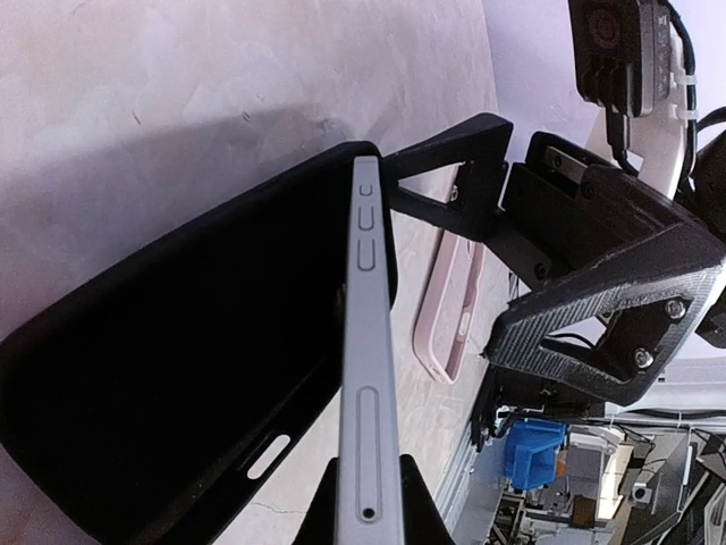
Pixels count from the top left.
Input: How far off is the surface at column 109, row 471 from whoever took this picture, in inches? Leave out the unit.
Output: 2.7
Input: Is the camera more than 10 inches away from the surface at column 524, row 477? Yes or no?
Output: Yes.
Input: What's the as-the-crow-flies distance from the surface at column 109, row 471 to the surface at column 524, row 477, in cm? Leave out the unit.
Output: 85.2
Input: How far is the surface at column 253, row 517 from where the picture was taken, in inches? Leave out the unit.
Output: 4.7
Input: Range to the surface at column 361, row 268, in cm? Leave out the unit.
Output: 8.7
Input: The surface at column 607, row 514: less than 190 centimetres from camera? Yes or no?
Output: No.
